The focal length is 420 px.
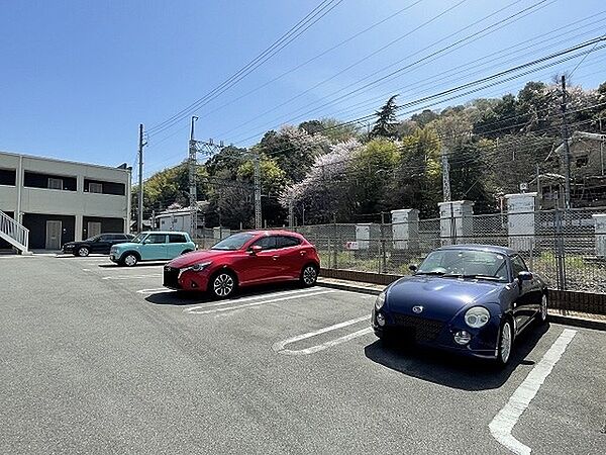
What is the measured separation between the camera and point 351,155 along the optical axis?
44812 mm

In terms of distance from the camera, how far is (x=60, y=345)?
17.9 feet

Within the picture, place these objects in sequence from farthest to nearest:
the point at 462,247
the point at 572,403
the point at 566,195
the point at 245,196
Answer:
the point at 245,196, the point at 566,195, the point at 462,247, the point at 572,403

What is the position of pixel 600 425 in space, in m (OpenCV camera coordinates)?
(2.43, 1.62, 3.40)

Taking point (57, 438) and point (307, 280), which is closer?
point (57, 438)

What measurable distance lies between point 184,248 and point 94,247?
9.14 meters

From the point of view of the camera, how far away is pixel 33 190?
103 ft

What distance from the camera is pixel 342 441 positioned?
9.95ft

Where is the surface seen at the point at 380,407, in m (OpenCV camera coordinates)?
(0.68, 1.58, 3.65)

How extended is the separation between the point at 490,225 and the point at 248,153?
88.5 ft

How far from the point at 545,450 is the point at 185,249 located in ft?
61.1

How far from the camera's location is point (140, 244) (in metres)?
18.8

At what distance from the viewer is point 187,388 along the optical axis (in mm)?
3988

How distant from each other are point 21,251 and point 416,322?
31088mm

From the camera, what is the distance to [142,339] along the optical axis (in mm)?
5809

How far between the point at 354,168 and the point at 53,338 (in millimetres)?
37959

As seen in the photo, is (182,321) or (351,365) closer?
(351,365)

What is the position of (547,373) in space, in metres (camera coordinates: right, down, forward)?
(2.75, 1.64, 4.66)

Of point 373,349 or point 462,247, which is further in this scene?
point 462,247

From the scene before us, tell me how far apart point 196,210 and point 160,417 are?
35006 millimetres

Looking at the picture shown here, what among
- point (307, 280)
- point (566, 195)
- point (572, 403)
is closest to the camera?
point (572, 403)

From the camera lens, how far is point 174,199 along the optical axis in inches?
3054

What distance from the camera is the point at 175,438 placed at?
302cm
